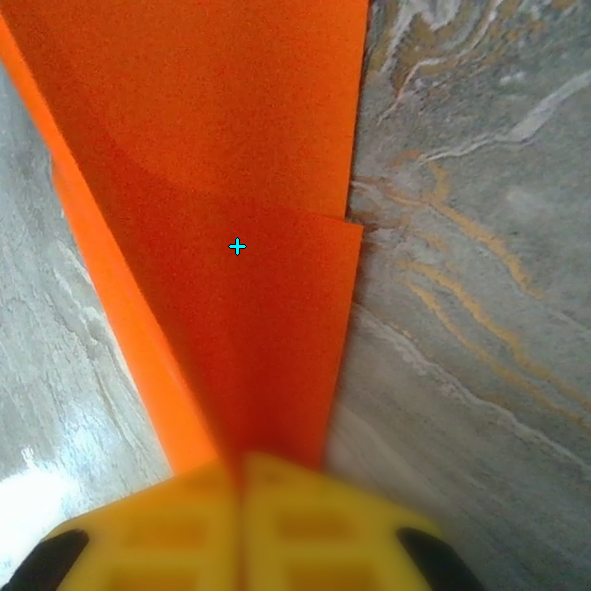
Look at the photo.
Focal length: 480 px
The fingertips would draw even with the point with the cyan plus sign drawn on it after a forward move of 1.4 cm.
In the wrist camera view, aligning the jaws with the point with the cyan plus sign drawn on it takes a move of 0.1 cm left and 4.3 cm up.
